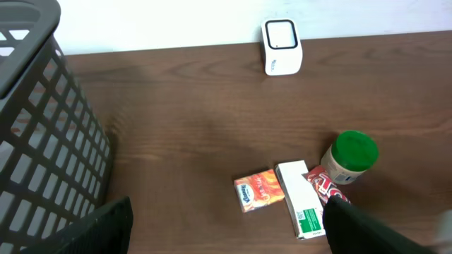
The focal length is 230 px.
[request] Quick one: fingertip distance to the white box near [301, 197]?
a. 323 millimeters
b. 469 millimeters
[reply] a.
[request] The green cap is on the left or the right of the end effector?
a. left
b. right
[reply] b.
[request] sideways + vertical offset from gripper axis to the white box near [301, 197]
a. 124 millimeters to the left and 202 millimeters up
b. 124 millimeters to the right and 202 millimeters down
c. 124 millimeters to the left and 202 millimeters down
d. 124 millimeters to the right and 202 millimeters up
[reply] b.
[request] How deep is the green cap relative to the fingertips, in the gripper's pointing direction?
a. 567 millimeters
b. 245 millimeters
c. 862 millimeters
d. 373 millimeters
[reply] b.
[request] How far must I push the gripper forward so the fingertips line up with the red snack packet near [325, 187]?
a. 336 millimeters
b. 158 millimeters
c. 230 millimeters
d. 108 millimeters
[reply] c.
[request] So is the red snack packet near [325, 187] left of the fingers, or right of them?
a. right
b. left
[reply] a.
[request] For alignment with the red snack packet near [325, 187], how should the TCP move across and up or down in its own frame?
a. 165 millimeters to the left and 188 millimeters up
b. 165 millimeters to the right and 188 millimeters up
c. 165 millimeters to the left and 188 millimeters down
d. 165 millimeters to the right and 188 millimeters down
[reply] d.
